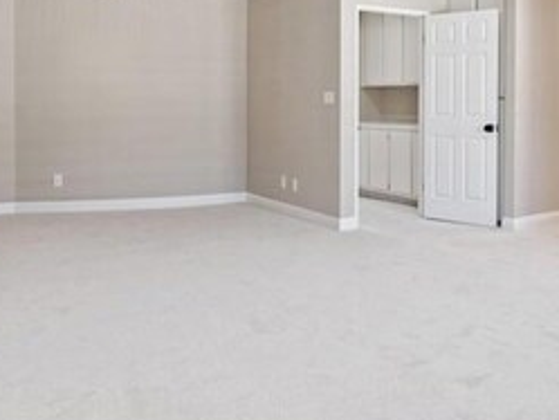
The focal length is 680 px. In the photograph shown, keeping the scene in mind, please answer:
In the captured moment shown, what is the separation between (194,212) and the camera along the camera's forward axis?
749cm

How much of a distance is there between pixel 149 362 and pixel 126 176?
185 inches

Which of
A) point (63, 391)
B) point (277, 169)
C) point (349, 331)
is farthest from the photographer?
point (277, 169)

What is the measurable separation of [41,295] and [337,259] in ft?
6.42

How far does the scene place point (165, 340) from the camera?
356 cm

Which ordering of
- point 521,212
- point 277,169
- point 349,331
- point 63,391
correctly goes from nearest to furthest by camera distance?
point 63,391, point 349,331, point 521,212, point 277,169

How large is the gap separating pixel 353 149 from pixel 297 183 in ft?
3.05

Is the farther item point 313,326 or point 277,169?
point 277,169

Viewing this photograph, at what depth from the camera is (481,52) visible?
19.7ft

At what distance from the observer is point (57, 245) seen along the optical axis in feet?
19.4

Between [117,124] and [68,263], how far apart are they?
106 inches

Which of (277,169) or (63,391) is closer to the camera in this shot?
(63,391)

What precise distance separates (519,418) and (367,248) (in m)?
3.05

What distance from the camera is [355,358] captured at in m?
3.18

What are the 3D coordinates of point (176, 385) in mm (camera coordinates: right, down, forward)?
(-390, 689, 3015)

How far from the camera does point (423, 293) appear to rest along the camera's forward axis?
164 inches

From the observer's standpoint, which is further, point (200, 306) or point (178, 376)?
point (200, 306)

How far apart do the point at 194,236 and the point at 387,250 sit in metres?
1.74

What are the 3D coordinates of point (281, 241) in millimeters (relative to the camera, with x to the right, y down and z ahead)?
(52, 241, 5877)

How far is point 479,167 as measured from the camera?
6.15 meters

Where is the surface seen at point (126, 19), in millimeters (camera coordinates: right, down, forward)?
(-1609, -2079, 7484)

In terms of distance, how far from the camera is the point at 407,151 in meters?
7.66

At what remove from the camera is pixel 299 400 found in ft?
9.15
